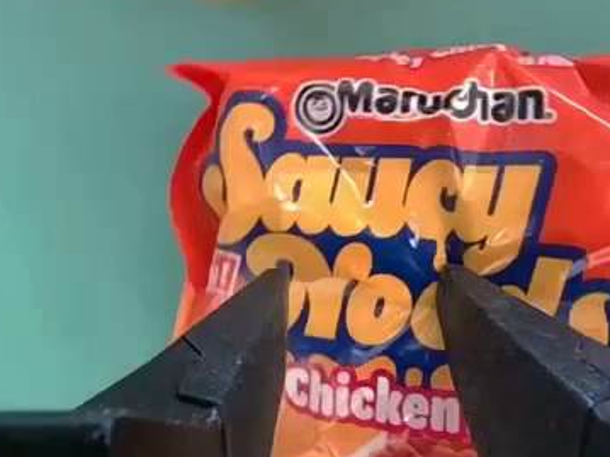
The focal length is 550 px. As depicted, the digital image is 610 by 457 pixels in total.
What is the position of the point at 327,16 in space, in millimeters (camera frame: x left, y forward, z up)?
(-5, 127, 49)

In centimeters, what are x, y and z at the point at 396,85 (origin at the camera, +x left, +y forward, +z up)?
(-1.7, 10.2, 2.7)

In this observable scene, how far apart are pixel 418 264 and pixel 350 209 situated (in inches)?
0.63

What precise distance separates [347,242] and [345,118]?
0.076 feet

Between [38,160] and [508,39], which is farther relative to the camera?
[38,160]

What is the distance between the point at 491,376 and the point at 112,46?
0.117m

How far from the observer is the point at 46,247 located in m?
0.153

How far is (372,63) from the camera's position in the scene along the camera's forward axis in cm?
10.3

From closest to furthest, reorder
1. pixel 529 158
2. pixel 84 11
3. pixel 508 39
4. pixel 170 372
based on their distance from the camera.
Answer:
1. pixel 170 372
2. pixel 529 158
3. pixel 508 39
4. pixel 84 11

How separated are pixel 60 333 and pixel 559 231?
13.1cm

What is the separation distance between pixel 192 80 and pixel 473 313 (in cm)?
7.1

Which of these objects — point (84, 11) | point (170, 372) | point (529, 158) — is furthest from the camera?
point (84, 11)

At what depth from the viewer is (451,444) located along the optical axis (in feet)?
0.332

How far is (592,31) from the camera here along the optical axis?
0.376 ft

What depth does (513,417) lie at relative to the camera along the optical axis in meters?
0.077

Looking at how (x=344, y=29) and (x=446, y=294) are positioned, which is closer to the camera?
(x=446, y=294)

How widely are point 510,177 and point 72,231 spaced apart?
11.3 cm

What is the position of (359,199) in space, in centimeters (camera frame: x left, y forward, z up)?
(-1.0, 10.3, 0.5)

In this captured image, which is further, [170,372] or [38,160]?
[38,160]

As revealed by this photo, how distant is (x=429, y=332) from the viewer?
0.102 m

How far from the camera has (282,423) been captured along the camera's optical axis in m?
0.108

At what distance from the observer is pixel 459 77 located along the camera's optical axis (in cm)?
9.9

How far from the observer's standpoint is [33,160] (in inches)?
5.91
